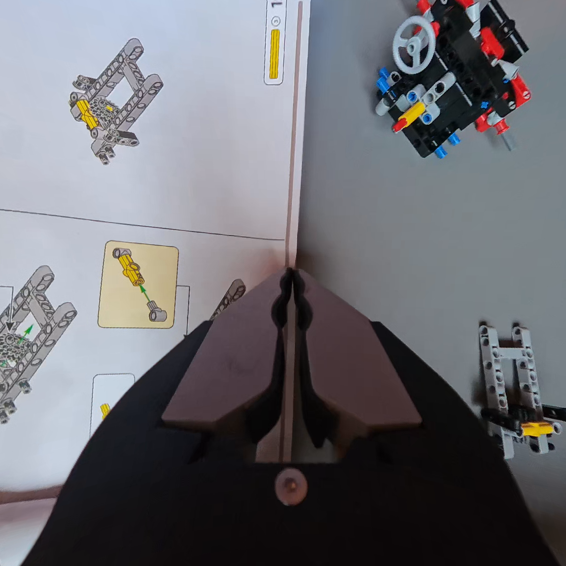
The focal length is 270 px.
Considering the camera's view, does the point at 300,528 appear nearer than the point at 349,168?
Yes

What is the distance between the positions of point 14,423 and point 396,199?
0.774 feet

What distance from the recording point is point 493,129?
214 millimetres

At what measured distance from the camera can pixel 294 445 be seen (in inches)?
5.93

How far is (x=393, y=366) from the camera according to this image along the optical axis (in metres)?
0.076

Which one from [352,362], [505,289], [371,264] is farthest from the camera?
[505,289]

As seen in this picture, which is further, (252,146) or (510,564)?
(252,146)

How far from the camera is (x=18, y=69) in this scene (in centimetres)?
13.8

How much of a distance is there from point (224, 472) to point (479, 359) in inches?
8.18

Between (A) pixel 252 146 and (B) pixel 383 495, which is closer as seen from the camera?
(B) pixel 383 495

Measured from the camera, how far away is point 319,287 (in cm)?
11.4

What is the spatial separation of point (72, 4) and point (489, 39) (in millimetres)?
246

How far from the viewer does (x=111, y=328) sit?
133 mm

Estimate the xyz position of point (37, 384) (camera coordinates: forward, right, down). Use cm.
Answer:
(12.4, -10.8, 4.5)

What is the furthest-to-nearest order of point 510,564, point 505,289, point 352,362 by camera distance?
point 505,289
point 352,362
point 510,564

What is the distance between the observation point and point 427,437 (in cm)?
5.8

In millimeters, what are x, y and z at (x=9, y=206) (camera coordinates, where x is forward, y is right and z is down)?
(130, -122, -34)

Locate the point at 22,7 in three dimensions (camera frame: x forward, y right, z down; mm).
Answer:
(141, -121, -129)

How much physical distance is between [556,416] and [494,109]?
0.216m

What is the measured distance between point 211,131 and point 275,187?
45 millimetres

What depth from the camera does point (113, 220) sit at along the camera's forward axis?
0.459 ft

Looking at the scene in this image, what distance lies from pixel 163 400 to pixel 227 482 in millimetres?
29

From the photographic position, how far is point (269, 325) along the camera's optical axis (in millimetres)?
94
